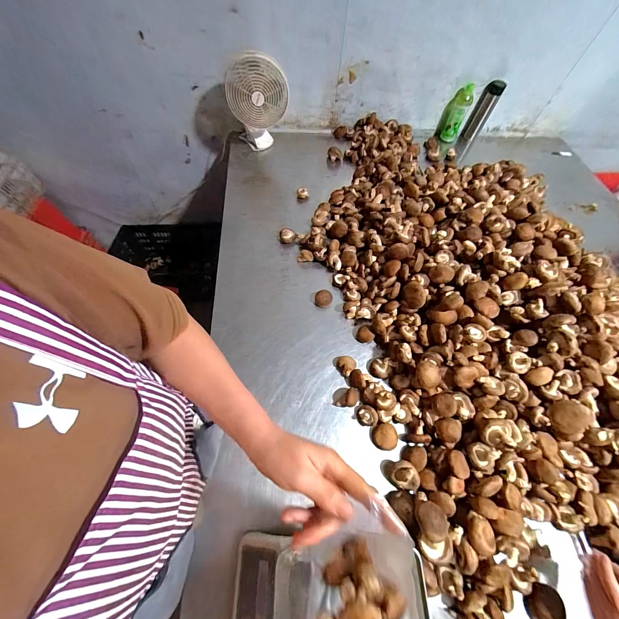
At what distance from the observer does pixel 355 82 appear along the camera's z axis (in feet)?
3.473

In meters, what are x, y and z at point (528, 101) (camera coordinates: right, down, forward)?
(0.895, -0.849, 1.120)

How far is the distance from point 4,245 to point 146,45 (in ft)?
3.749

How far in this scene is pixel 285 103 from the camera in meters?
0.948

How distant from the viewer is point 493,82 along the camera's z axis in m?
1.040

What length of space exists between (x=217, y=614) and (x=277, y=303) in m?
0.632

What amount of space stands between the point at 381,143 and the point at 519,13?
557 millimetres

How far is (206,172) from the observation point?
4.269ft

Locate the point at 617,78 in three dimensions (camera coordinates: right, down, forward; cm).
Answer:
(120.2, -90.3, 107.1)

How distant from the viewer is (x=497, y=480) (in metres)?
0.526

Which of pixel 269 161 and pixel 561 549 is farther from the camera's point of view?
pixel 269 161

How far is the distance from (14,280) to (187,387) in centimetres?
21.0

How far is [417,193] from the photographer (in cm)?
91.3

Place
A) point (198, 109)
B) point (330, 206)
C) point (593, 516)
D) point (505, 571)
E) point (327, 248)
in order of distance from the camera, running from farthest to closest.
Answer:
point (198, 109)
point (330, 206)
point (327, 248)
point (593, 516)
point (505, 571)

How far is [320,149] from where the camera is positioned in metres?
1.158

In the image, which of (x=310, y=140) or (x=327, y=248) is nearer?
(x=327, y=248)

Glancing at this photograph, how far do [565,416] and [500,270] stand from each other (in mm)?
336

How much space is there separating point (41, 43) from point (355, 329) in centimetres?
135.4

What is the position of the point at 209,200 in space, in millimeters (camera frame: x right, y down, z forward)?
(-514, -564, 1412)

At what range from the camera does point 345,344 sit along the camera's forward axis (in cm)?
73.4

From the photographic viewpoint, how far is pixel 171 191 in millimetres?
1352

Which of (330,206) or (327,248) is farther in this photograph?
(330,206)

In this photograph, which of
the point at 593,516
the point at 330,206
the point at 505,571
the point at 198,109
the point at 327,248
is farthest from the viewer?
the point at 198,109
